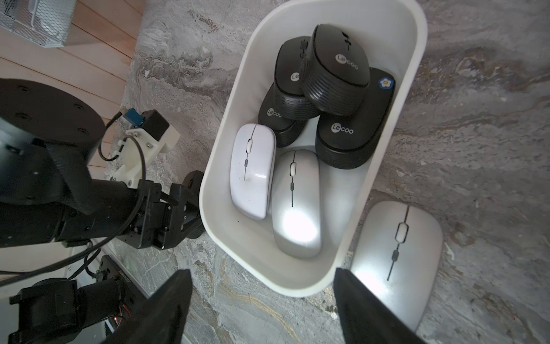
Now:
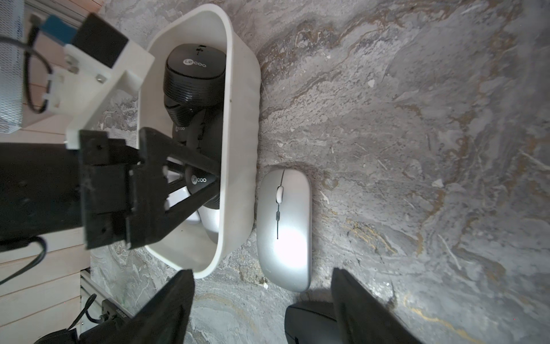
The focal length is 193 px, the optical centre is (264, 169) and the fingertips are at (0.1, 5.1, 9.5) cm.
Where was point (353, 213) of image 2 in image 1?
[488, 282]
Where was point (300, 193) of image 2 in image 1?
[430, 241]
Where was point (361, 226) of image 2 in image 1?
[494, 299]
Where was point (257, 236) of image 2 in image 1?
[351, 265]
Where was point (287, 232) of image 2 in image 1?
[402, 277]
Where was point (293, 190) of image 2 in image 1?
[420, 233]
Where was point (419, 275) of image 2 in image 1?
out of view
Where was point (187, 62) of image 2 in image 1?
[339, 59]
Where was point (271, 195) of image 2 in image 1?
[386, 228]
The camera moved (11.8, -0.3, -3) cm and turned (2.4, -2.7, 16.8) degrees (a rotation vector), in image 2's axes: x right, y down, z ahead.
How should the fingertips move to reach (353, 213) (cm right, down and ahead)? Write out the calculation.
Match in image 1: (488, 282)
Lens distortion: small
Corrected for the turn = (488, 282) rotated by (-2.4, 2.7, -16.8) degrees = (542, 223)
Disparity in x = 542 - 353 = 189 px
Pixels from centre = 542 - 264 = 278 px
Depth = (focal length × move right - pixels from centre × move ahead) / disparity = (193 × 11.8 - 278 × (-3)) / 189 = (2277.4 - (-834)) / 189 = 3111.4 / 189 = 16.5 cm
Right of the camera ≈ 7.7 cm
Down from the camera ≈ 3.5 cm
From the fingertips = (right, down, depth) - fingertips = (7.7, 3.5, 16.5) - (0.1, 5.1, 9.5) = (7.6, -1.6, 7.0) cm
Is that point where the fingertips would close? no
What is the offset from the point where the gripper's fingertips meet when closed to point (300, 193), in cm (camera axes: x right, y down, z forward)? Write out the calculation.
Match in image 1: (430, 241)
Lens distortion: small
Corrected for the turn = (430, 241) rotated by (-2.4, 2.7, -16.8) degrees = (465, 198)
Disparity in x = 465 - 300 = 165 px
Pixels from centre = 465 - 264 = 201 px
Depth = (focal length × move right - pixels from centre × move ahead) / disparity = (193 × 11.8 - 201 × (-3)) / 165 = (2277.4 - (-603)) / 165 = 2880.4 / 165 = 17.5 cm
Right of the camera = (x - centre x) × depth / focal length = (300 - 264) × 17.5 / 193 = 3.3 cm
Down from the camera = (y - centre y) × depth / focal length = (193 - 169) × 17.5 / 193 = 2.2 cm
From the fingertips = (right, down, depth) - fingertips = (3.3, 2.2, 17.5) - (0.1, 5.1, 9.5) = (3.2, -2.9, 8.0) cm
Is that point where the fingertips would close? no
